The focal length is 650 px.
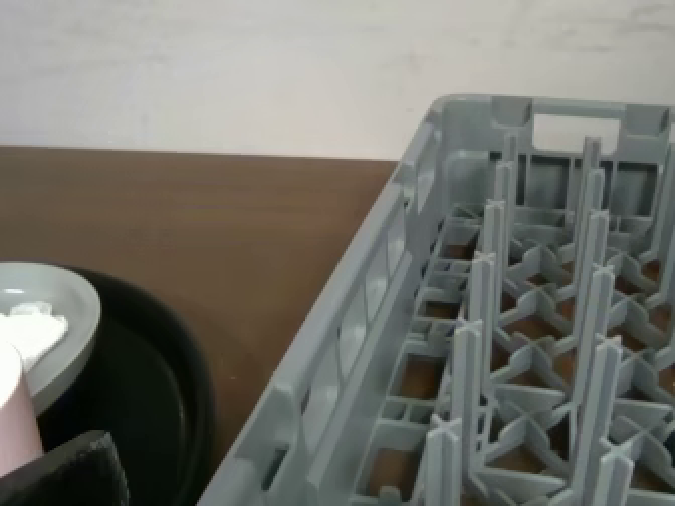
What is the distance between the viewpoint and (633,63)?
55.0 cm

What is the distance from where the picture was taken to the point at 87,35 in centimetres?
65.1

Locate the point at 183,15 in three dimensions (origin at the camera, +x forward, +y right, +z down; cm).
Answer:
(61.9, -13.9, -22.0)

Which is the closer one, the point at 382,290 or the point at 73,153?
the point at 382,290

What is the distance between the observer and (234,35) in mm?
618

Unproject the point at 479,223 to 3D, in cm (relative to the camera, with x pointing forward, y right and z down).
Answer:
(48.0, 10.7, -2.2)

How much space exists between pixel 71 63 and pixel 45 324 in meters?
0.354

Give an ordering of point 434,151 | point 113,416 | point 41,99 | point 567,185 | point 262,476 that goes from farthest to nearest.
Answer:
point 41,99 → point 567,185 → point 434,151 → point 113,416 → point 262,476

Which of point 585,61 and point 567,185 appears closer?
point 567,185

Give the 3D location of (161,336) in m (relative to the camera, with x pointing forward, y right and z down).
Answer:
(0.396, -0.099, 0.048)

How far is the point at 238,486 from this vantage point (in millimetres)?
191

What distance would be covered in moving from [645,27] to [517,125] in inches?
7.01

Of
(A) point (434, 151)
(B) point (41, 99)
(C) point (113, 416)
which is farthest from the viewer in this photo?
(B) point (41, 99)

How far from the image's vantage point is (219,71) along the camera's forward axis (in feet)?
2.096

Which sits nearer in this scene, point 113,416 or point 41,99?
point 113,416

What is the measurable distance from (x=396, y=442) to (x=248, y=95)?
16.63 inches

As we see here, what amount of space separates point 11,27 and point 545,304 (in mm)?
575

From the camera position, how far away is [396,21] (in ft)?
1.898

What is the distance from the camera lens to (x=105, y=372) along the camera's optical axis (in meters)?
0.392

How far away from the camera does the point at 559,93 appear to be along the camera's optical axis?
577 mm

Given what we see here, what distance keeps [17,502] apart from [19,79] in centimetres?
70.3

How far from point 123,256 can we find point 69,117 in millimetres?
256

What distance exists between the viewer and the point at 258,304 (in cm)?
44.6
